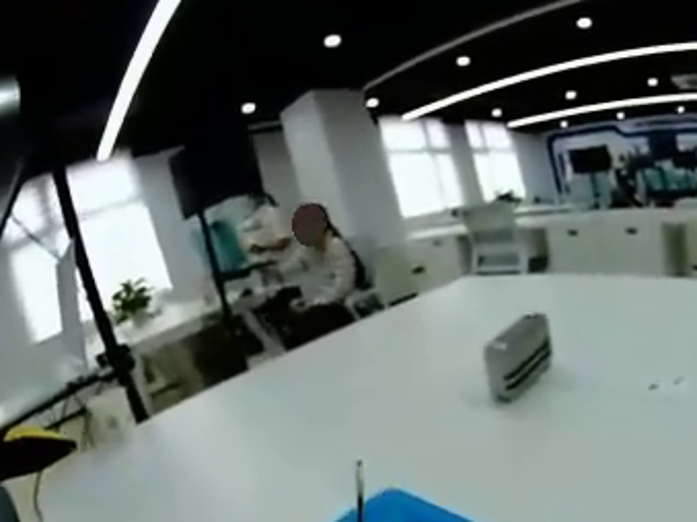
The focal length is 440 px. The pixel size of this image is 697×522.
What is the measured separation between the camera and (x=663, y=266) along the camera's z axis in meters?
2.013

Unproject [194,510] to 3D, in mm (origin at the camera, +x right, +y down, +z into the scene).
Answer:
(-156, 236, 355)

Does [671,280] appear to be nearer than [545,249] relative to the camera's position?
Yes

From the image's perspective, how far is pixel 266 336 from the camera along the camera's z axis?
7.729 ft

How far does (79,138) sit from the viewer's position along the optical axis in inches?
138.38

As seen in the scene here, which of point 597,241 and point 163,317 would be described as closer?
point 597,241

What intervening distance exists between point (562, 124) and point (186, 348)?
603.7 centimetres

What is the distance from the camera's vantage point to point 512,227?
2.820 m

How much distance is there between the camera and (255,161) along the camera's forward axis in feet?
6.152

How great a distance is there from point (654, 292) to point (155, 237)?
435.5 centimetres

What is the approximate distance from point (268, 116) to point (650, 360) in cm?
492.8

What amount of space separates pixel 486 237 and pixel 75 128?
11.819 feet

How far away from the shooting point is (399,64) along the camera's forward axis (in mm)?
4272

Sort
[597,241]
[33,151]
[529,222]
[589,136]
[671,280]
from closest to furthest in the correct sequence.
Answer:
[33,151] < [671,280] < [597,241] < [529,222] < [589,136]

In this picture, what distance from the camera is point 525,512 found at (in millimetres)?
254

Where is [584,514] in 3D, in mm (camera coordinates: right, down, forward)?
(168, 164, 230)

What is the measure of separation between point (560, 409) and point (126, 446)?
610 millimetres

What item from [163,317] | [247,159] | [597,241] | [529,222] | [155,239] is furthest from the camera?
[155,239]

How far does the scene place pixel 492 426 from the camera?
390 millimetres

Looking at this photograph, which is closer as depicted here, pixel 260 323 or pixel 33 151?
pixel 33 151

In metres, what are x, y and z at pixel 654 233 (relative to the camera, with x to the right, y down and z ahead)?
(1.698, -0.284, 2.031)

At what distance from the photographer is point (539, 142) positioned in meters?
6.458

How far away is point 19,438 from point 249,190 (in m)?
1.757
